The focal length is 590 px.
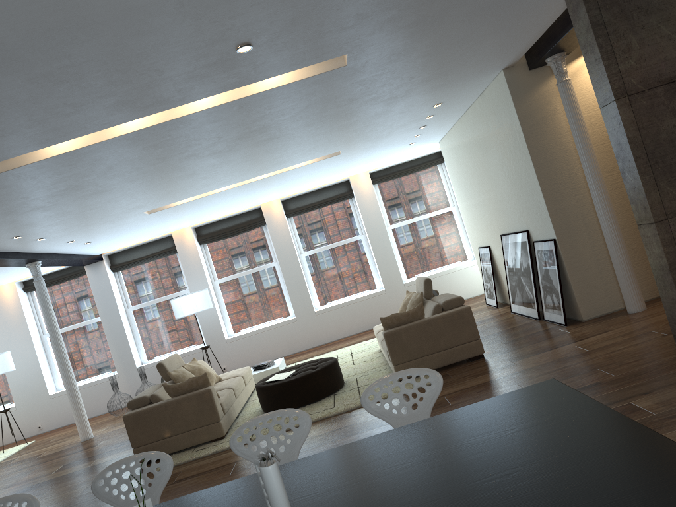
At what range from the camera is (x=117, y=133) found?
481cm

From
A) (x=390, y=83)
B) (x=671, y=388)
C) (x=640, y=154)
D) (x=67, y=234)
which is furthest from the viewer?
(x=67, y=234)

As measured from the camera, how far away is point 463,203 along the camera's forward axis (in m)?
10.2

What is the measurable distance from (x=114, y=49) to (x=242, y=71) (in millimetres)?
1112

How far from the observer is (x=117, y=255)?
11.8 m

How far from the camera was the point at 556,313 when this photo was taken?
271 inches

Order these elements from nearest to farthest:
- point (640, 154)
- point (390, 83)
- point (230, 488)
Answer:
point (230, 488), point (640, 154), point (390, 83)

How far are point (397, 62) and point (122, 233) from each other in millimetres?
6259

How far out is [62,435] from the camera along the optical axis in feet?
34.2

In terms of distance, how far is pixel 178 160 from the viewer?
20.2 ft

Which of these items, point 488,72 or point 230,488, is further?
point 488,72

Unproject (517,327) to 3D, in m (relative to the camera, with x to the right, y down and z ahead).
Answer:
(2.28, 0.93, 7.43)

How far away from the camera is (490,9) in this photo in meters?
4.57

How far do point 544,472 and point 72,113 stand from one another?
3.74m

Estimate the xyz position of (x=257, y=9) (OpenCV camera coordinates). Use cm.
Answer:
(-46, -140, 336)

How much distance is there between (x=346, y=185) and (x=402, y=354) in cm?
610

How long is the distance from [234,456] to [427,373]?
3.25m

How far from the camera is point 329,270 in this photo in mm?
11915

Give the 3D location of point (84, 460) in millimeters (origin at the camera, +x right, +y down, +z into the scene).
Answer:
(-3302, 2692, 7616)

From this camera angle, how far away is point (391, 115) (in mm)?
7187

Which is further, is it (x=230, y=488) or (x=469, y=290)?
(x=469, y=290)

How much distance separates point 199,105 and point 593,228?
177 inches

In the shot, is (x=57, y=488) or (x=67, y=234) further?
(x=67, y=234)
